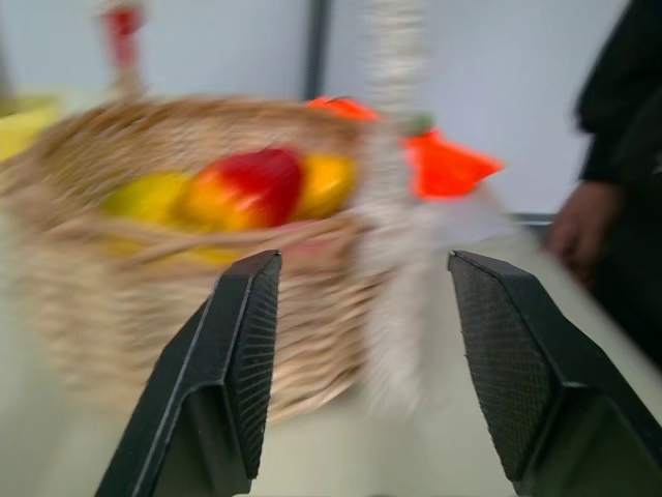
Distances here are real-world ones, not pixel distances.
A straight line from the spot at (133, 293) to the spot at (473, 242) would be 13 inches long.
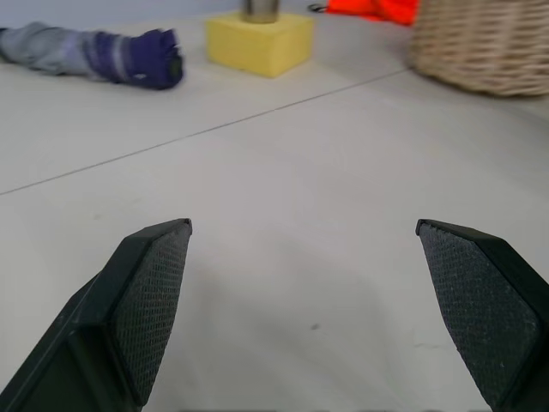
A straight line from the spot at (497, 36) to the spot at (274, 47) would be 9 inches long.
